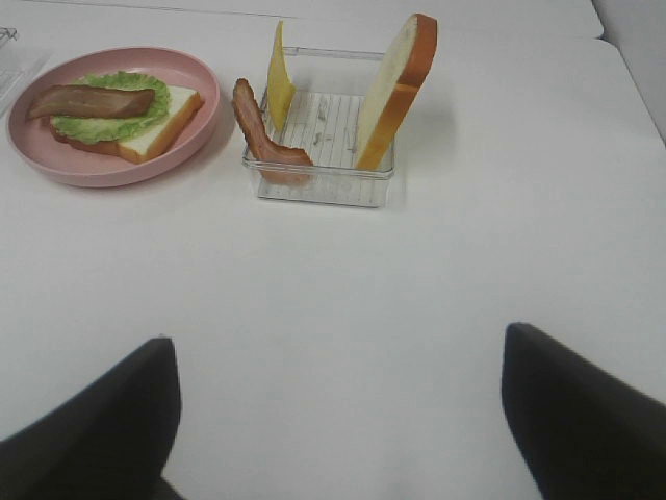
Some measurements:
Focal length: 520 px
Measure how far the tray at <324, 182> is from the gripper's fingertips.
[A] 342 mm [B] 169 mm
-> A
